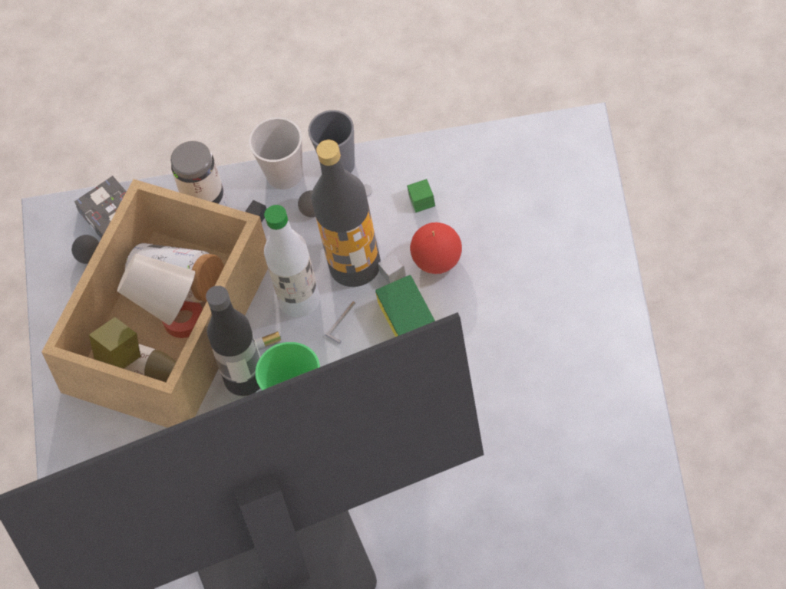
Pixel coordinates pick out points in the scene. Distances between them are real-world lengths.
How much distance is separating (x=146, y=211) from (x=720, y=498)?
1297 millimetres

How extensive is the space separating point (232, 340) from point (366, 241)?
254 mm

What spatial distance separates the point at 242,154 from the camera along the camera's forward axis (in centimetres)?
490.7

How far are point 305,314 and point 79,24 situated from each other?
1.686m

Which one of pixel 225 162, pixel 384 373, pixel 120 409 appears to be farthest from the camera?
pixel 225 162

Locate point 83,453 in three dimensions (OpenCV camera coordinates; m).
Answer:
(-0.434, 0.223, 3.540)

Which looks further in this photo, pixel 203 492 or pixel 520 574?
pixel 520 574

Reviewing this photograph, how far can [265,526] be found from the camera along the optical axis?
3226 millimetres

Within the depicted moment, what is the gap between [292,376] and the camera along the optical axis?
3.528 meters

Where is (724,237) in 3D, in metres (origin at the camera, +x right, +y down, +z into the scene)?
(0.615, -0.106, 4.695)

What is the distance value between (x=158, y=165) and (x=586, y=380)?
162.2 centimetres

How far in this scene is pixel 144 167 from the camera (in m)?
4.916

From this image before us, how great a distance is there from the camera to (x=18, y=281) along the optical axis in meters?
4.815

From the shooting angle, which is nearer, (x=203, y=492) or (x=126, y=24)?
(x=203, y=492)

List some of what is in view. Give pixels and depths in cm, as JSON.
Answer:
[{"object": "bottle", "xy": [232, 343], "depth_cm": 343.6}, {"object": "hex key", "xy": [338, 323], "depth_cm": 359.7}]

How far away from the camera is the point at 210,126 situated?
4949mm

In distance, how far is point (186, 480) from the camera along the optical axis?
310.9 centimetres

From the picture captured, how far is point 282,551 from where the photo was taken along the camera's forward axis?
330.0cm
